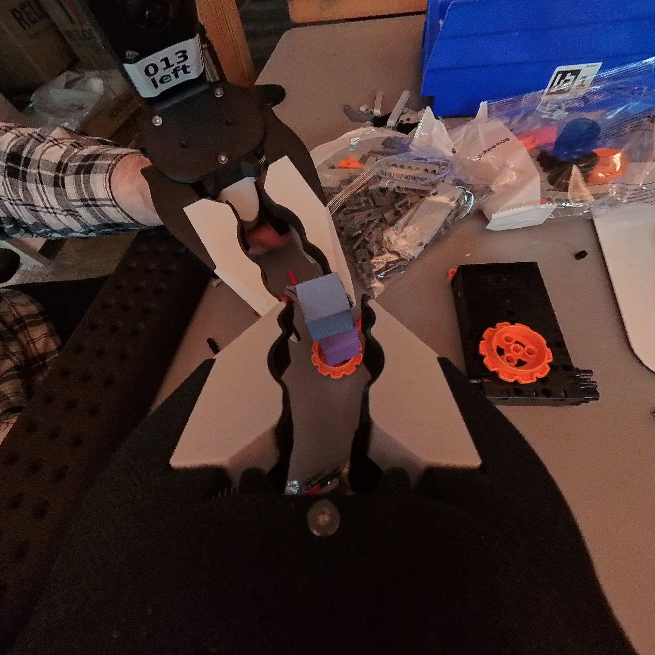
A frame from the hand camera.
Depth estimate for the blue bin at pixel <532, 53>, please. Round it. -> 27 centimeters.
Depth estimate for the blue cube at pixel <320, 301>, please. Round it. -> 14 centimeters.
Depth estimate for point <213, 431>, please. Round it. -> 7 centimeters.
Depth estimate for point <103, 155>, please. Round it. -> 25 centimeters.
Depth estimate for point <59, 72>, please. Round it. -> 199 centimeters.
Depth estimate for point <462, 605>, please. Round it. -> 4 centimeters.
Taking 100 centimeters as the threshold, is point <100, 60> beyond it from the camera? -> Yep.
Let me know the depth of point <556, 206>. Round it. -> 22 centimeters.
